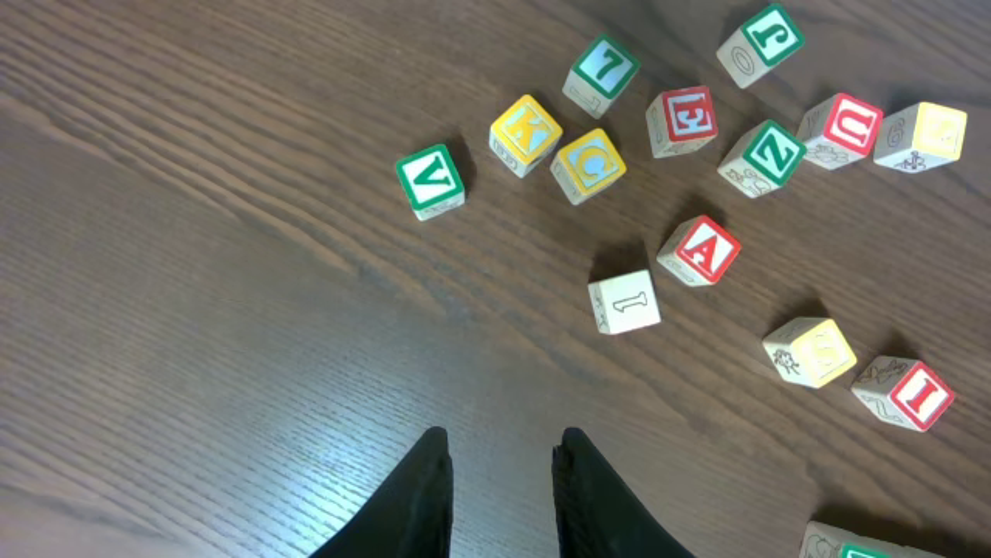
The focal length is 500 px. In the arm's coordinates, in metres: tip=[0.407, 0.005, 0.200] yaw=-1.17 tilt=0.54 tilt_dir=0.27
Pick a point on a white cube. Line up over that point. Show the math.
White cube: pixel (627, 303)
Where the gripper would land: (469, 365)
Offset right in the image ≈ 0.085 m
Offset up in the image ≈ 0.038 m
Image right, in the arm's axes = (cos(yaw), sin(yaw)) = (cos(-1.17), sin(-1.17)) = (0.390, -0.921)
Image up, in the arm's axes = (-sin(yaw), cos(yaw)) = (0.921, 0.390)
Move = offset right × image right + offset up × image up = 0.085 × (0.390, -0.921) + 0.038 × (0.921, 0.390) = (0.068, -0.063) m
Target = tip + move = (0.407, 0.005) + (0.068, -0.063) = (0.475, -0.058) m
Length of the move = √(0.068² + (-0.063)²) = 0.093 m
Lined up already (within 0.02 m)? 0.093 ≥ 0.02, so no
